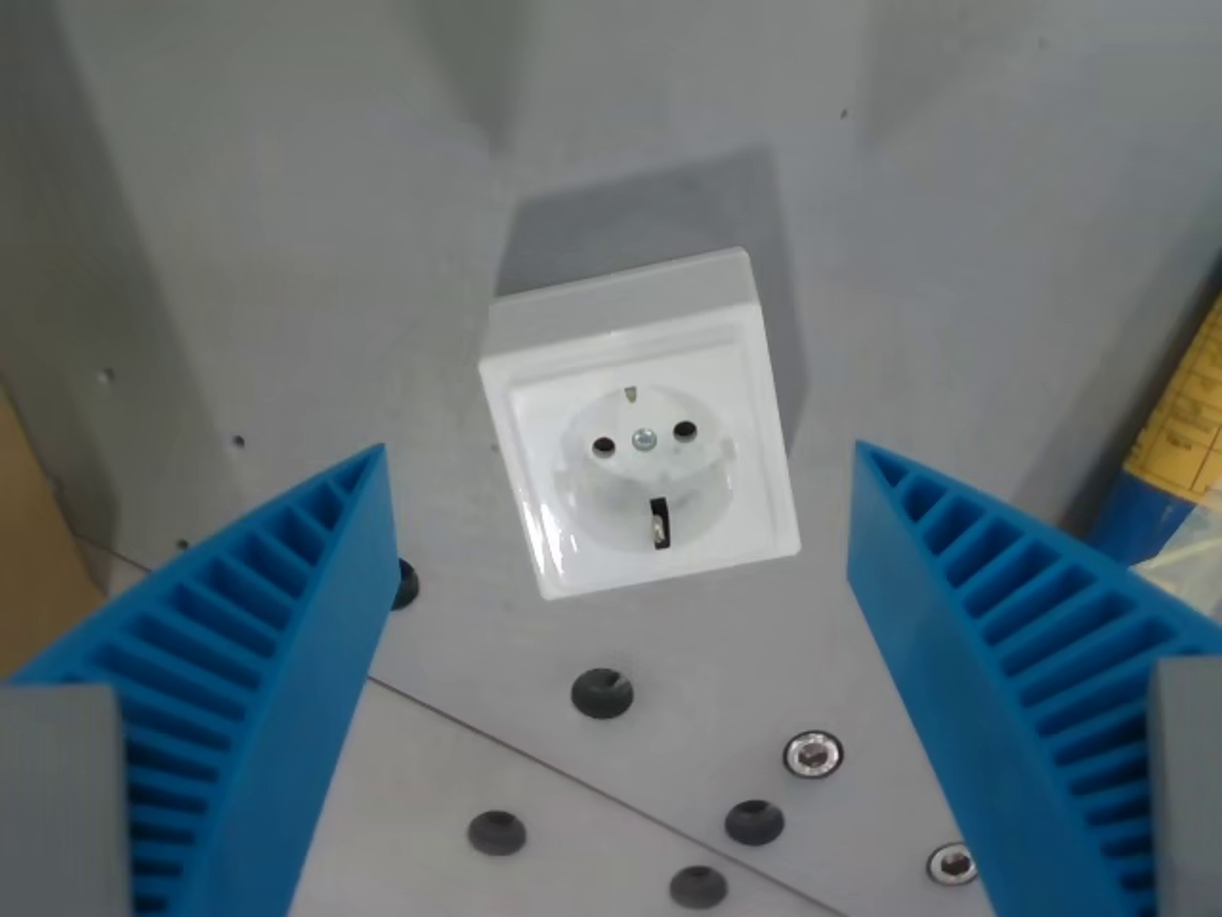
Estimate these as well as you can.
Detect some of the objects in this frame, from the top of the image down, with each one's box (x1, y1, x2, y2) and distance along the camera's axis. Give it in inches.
white power socket: [479, 248, 800, 598]; 10.2 in
blue and yellow object: [1086, 300, 1222, 565]; 10.9 in
brown cardboard piece: [0, 388, 101, 678]; 11.6 in
silver hex socket screw: [785, 730, 844, 779]; 13.5 in
silver hex socket screw: [928, 842, 978, 886]; 14.1 in

